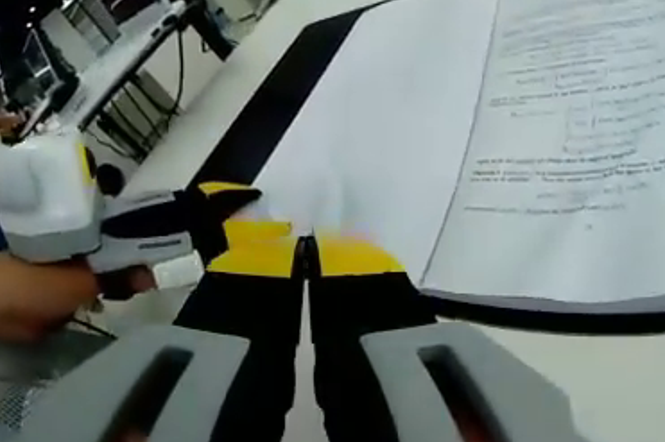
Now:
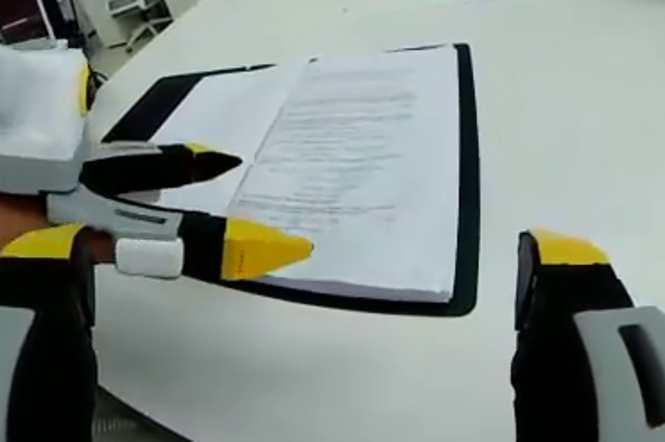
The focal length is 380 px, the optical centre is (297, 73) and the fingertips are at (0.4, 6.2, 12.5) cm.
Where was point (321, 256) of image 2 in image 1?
[641, 251]
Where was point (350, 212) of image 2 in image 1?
[659, 167]
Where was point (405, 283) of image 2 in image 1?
out of view
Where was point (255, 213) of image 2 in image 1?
[512, 191]
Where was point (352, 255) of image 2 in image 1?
out of view
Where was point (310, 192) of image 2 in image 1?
[586, 143]
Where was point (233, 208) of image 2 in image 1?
[471, 186]
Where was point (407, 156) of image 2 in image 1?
out of view
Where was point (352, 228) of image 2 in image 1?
out of view
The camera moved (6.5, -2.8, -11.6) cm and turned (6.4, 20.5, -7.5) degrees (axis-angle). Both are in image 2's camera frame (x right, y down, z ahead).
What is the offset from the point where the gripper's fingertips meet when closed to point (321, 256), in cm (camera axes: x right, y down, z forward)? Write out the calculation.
Match in image 1: (641, 251)
Lens distortion: too large to triangulate
Estimated depth ≈ 23.2 cm
Right of the camera ≈ 1.6 cm
Down from the camera ≈ 12.2 cm
Offset = (right, down, depth) - fingertips = (1.6, 12.2, 23.2) - (0.4, 6.2, 12.5) = (1.2, 6.0, 10.7) cm
Between the fingers? no
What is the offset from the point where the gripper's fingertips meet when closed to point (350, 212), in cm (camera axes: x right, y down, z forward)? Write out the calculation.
Match in image 1: (659, 167)
Lens distortion: too large to triangulate
Estimated depth ≈ 25.8 cm
Right of the camera ≈ 3.8 cm
Down from the camera ≈ 9.9 cm
Offset = (right, down, depth) - fingertips = (3.8, 9.9, 25.8) - (0.4, 6.2, 12.5) = (3.4, 3.7, 13.3) cm
Between the fingers? no
